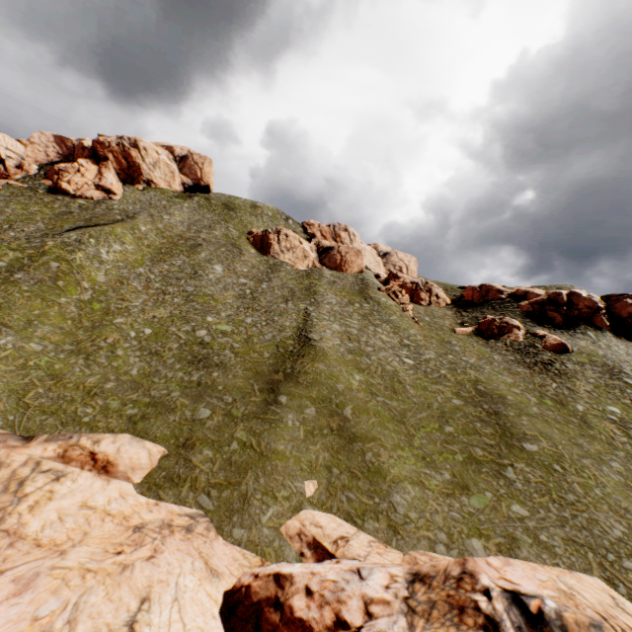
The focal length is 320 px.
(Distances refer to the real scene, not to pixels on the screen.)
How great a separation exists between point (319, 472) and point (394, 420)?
9091mm

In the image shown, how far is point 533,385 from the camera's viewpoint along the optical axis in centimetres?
3588

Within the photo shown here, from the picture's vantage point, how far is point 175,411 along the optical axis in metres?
25.6

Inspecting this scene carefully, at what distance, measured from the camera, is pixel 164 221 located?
61.5 m

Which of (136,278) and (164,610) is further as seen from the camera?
(136,278)

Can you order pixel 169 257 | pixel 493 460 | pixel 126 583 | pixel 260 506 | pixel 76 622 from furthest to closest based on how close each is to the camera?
pixel 169 257 → pixel 493 460 → pixel 260 506 → pixel 126 583 → pixel 76 622

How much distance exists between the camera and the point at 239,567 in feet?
50.1

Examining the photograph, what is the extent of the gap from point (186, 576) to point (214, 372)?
1961 centimetres

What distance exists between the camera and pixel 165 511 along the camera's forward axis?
57.4ft

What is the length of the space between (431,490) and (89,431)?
24.5 meters

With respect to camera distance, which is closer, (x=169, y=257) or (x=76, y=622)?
(x=76, y=622)

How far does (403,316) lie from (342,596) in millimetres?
41352

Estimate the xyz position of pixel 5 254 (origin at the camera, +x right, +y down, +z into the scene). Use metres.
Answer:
(-35.38, -7.03, 36.00)

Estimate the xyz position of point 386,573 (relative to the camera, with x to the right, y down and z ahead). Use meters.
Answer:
(2.90, 10.55, 12.96)

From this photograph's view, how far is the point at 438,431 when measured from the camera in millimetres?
27500

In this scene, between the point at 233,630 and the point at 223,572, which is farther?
the point at 223,572

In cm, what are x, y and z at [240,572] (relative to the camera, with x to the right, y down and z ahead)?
(-356, 1208, 1490)

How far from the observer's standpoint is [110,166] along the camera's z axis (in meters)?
69.0

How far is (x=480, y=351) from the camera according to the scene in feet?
144

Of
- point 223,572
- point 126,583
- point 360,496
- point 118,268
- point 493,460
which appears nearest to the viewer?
point 126,583

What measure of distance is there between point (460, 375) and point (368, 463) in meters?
19.5

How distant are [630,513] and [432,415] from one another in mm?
13711

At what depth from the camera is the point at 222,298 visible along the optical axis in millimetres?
44531
